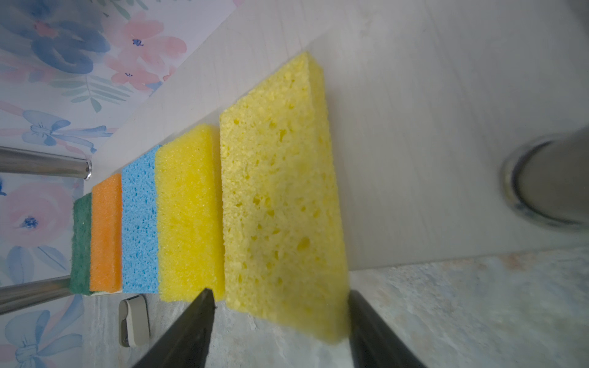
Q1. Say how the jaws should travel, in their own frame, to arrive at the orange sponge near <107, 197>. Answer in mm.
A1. The TCP reaches the orange sponge near <107, 197> after a tool-frame translation of 189 mm to the left, 29 mm down and 141 mm forward.

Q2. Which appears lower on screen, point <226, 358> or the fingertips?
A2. Point <226, 358> is lower in the picture.

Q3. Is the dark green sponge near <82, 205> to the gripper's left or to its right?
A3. Going by the photo, left.

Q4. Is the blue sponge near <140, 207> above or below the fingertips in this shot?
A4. The blue sponge near <140, 207> appears above the fingertips in the shot.

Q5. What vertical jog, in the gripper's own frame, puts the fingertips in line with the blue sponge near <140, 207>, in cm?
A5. The TCP, moving up or down in the gripper's frame to center on the blue sponge near <140, 207>, needs to go 2.0 cm down.

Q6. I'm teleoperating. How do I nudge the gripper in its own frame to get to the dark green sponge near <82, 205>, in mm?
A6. You'd move 257 mm to the left, 59 mm down and 174 mm forward.

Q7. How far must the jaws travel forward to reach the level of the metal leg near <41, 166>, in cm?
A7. It's 21.0 cm.

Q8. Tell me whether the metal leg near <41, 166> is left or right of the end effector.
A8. Left, as far as I can tell.

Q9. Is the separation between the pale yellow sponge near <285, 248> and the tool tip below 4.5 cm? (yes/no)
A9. Yes

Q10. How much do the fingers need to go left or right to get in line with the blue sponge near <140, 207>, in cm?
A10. 13.1 cm to the left, approximately.

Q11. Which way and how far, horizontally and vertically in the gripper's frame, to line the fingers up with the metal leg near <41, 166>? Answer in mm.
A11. The in-plane displacement from the gripper axis to the metal leg near <41, 166> amounts to 329 mm to the left and 21 mm down.

